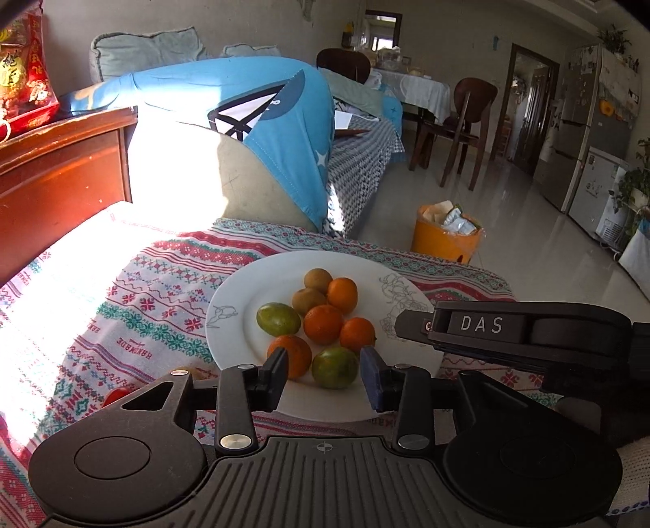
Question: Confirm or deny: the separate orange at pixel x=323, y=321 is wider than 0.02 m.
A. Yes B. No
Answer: A

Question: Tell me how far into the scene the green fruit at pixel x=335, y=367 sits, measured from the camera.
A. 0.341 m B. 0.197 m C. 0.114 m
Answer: B

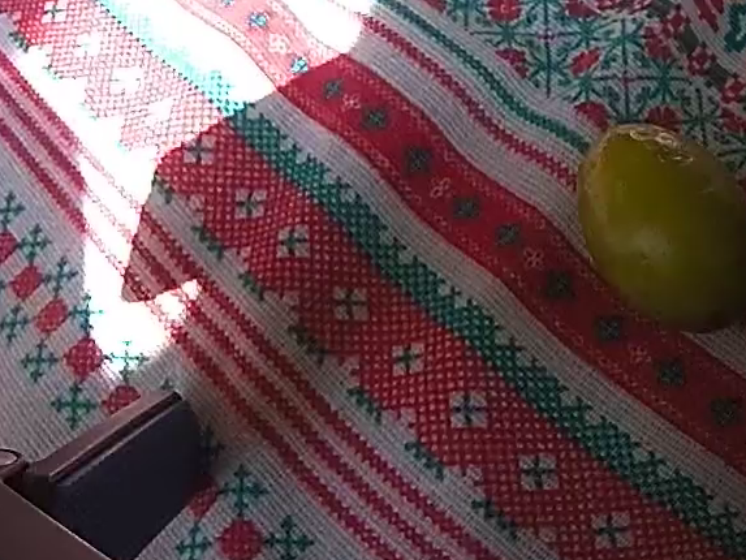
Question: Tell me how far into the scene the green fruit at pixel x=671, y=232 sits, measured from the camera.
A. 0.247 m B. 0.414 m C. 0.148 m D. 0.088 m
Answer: C

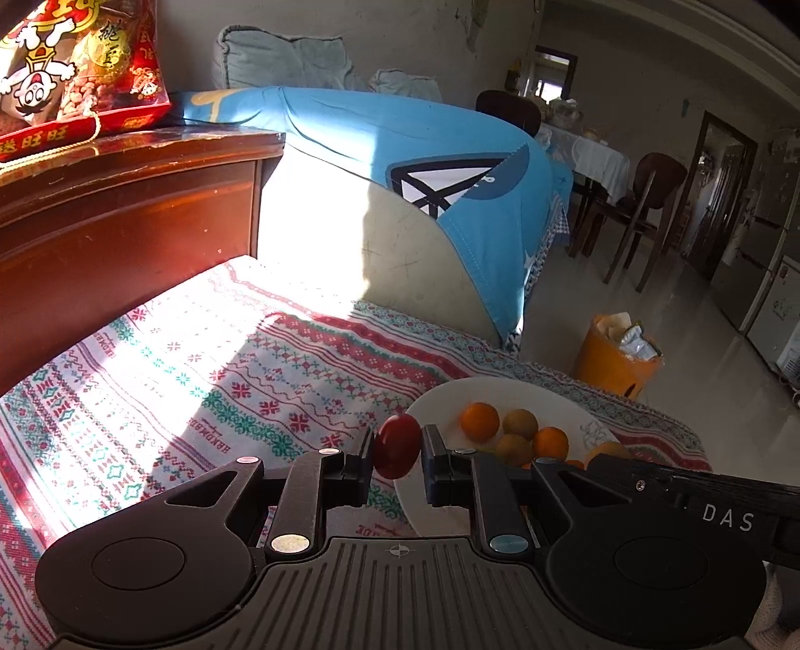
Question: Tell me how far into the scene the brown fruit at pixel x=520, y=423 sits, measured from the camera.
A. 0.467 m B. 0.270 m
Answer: B

